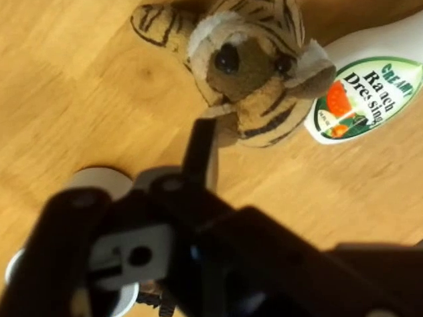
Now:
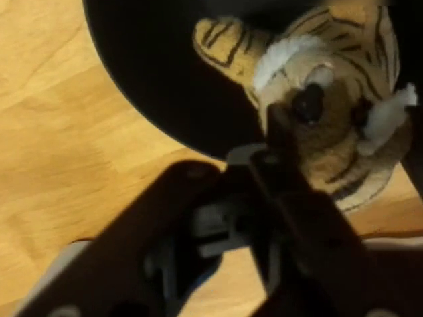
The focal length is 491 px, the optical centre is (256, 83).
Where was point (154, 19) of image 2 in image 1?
out of view
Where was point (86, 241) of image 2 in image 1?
[80, 171]
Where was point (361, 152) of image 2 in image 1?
moved
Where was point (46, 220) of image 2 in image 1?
[34, 165]
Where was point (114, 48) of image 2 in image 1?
out of view
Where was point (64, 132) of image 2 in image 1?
[4, 57]
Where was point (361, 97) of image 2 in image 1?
moved
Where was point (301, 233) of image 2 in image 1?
on the gripper
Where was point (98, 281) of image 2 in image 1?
on the gripper
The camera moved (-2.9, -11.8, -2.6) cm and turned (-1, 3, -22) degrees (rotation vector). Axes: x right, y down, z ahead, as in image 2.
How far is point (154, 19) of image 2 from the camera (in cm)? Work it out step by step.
Same point in image 1: out of view, so can't triangulate
Estimated depth ~ 26.1 cm
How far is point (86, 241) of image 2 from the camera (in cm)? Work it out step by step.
Same point in image 1: (80, 171)
Lens distortion: small
Corrected for the turn = (80, 171) rotated by (1, -3, 22) degrees = (32, 86)
Parallax in y = 86 - 241 = -155 px
Pixels from centre = 86 - 83 = 3 px
Depth = (focal length * move down - pixels from centre * move ahead) / parallax = (491 * (-11.8) - 3 * (-2.6)) / (-155) = (-5793.8 - (-7.8)) / (-155) = -5786 / (-155) = 37.3 cm
